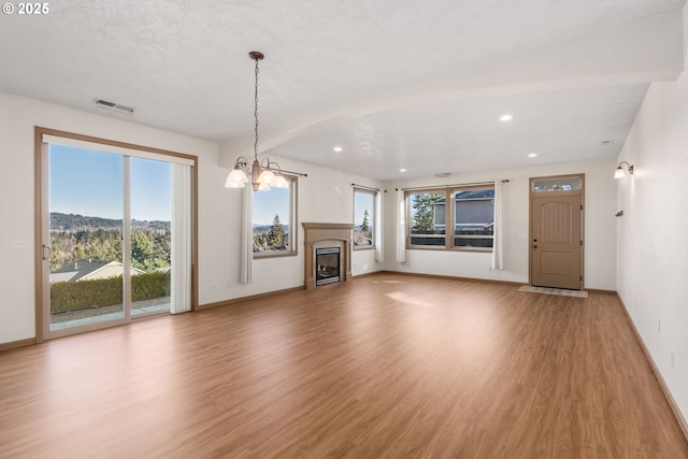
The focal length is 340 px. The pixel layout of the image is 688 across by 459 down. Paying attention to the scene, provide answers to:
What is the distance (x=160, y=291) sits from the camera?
5.20 m

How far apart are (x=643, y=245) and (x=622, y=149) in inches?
115

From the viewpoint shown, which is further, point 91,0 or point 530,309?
point 530,309

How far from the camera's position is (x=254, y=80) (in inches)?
132

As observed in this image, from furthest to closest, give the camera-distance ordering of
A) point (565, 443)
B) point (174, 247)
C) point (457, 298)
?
point (457, 298)
point (174, 247)
point (565, 443)

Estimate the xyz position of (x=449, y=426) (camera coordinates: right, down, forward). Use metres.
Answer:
(0.70, 1.30, 2.23)

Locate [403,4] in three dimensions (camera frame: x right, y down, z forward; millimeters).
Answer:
(392, -1478, 2227)

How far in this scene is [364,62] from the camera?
298 cm

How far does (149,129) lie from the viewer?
16.0ft

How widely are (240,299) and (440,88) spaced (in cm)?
476

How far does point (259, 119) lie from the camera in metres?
4.57

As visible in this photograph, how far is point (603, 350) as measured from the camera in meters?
3.63

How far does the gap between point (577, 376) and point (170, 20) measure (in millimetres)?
4350

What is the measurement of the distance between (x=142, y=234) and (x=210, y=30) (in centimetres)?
346

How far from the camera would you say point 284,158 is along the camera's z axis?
22.5 feet

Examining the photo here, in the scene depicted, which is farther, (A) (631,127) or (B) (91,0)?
(A) (631,127)

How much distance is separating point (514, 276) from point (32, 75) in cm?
878

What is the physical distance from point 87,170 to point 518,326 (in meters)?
6.02

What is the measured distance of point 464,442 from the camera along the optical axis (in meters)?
2.06

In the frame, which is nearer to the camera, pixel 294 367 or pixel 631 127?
pixel 294 367

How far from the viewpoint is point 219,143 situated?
576 centimetres

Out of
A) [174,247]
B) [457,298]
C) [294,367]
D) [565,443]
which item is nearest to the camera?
[565,443]

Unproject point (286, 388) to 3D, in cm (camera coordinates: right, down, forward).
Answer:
(-47, 130, 276)
